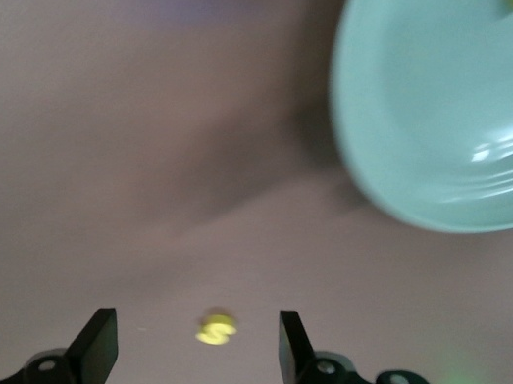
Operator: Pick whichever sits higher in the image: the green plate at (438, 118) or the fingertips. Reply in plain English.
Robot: The green plate at (438, 118) is higher in the image.
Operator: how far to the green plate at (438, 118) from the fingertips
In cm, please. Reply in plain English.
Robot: That's about 15.8 cm.
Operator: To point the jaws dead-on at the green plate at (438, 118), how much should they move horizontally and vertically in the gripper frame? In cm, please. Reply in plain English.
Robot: You'd move 12.2 cm right and 9.2 cm up.
